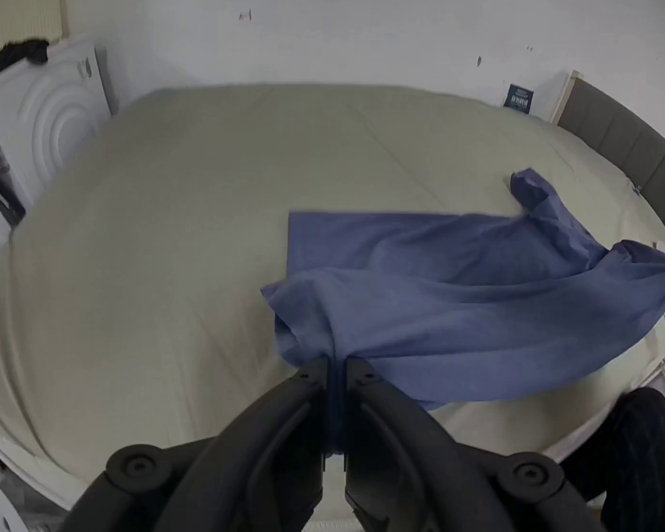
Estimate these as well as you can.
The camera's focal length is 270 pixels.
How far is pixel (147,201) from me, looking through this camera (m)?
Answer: 0.380
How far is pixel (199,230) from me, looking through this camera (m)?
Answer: 0.353
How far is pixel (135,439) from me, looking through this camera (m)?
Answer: 0.186
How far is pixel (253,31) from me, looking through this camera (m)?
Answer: 0.719
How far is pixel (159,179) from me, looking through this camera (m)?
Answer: 0.417
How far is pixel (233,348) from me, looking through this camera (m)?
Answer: 0.262
